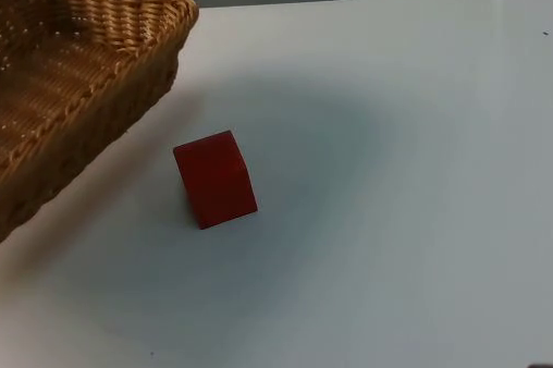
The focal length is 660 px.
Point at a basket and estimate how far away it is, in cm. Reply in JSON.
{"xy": [74, 43], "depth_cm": 61.9}
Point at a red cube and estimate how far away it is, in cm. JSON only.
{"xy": [210, 162], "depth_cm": 49.8}
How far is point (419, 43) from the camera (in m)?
0.665
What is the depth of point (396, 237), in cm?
49.8
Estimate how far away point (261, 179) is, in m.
0.559
